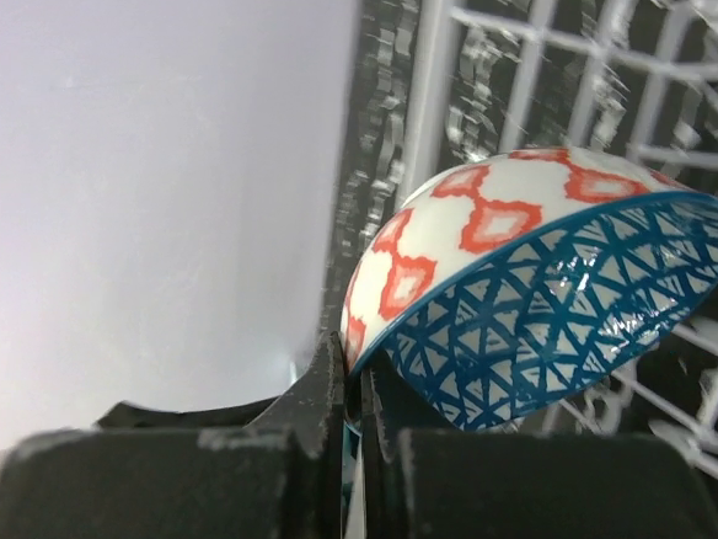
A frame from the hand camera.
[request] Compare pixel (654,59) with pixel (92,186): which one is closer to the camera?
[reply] Pixel (654,59)
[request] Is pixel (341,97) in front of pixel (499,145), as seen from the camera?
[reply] No
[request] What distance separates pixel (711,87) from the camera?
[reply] ~188 mm
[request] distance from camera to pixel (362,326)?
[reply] ~113 mm
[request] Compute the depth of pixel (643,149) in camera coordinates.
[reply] ~214 mm
